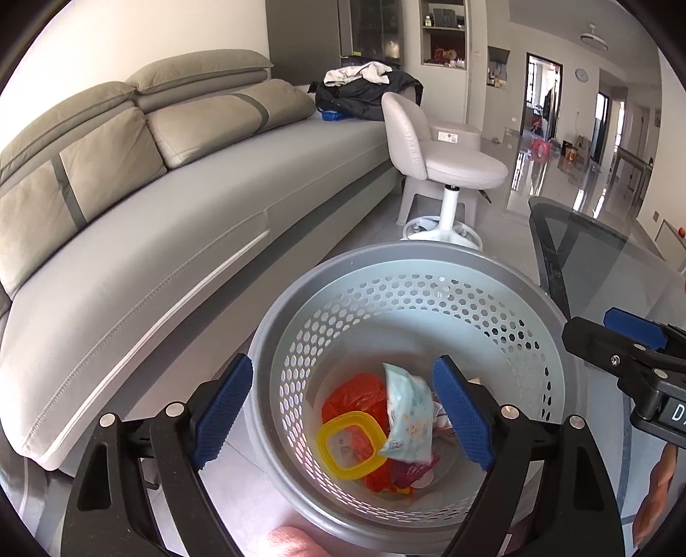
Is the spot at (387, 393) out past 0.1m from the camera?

yes

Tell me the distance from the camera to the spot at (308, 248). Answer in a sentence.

In camera coordinates, the spot at (308, 248) has a depth of 0.671m.

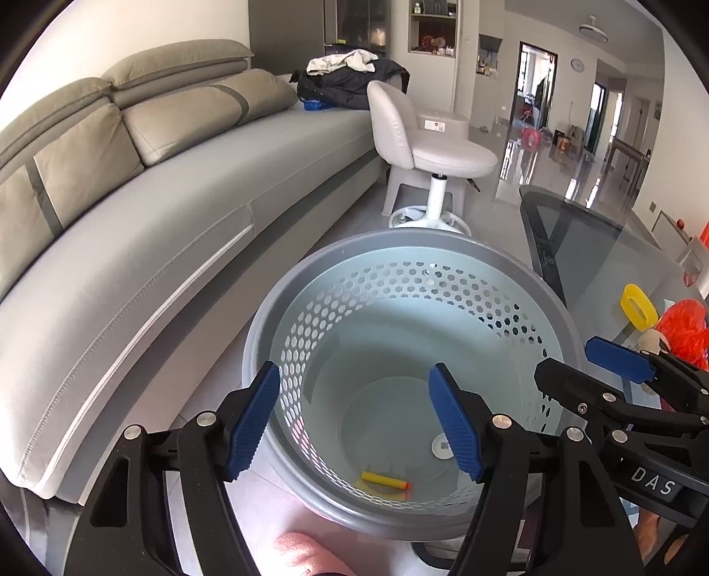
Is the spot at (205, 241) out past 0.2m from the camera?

yes

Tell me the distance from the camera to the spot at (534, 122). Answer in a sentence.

In camera coordinates, the spot at (534, 122) has a depth of 3.607m.

